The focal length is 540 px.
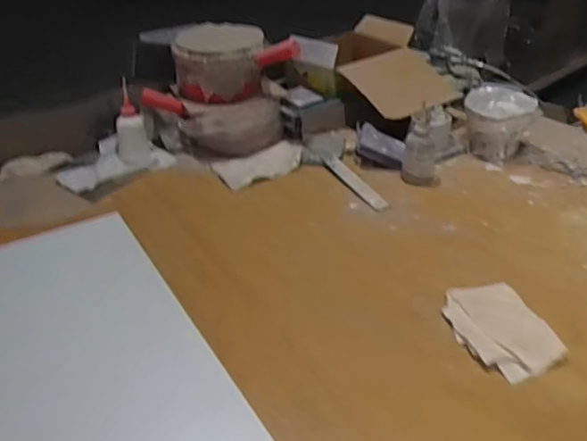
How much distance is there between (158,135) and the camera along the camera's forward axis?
1.27 m

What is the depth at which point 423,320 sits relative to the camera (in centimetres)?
74.8

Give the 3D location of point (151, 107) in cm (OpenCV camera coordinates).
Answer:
(-33.1, -26.3, 125.9)

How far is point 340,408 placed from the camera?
63.8 centimetres

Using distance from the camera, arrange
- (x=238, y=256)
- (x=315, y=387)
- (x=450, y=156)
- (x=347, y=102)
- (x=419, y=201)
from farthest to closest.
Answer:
1. (x=347, y=102)
2. (x=450, y=156)
3. (x=419, y=201)
4. (x=238, y=256)
5. (x=315, y=387)

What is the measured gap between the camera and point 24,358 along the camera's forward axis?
0.96 meters

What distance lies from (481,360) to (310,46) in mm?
841

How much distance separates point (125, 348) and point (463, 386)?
842 mm

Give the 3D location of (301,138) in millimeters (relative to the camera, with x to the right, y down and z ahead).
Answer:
(20, -191, 1263)

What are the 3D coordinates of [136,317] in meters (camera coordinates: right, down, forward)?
(-0.367, 0.226, 1.261)

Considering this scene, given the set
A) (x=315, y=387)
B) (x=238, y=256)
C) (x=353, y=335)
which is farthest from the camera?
(x=238, y=256)

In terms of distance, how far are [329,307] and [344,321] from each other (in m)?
0.03

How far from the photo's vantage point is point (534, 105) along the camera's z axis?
1.14 metres

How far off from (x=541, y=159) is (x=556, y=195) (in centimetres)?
14.7

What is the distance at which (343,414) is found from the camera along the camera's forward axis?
2.076ft

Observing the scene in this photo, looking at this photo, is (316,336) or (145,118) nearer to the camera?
(316,336)

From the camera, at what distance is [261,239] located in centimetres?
91.2

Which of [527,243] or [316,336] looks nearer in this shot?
[316,336]

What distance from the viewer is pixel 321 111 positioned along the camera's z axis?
1.31 m

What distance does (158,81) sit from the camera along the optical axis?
4.331ft

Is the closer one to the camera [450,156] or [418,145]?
[418,145]

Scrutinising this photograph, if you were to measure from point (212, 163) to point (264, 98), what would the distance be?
195 mm

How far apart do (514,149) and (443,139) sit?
148 mm
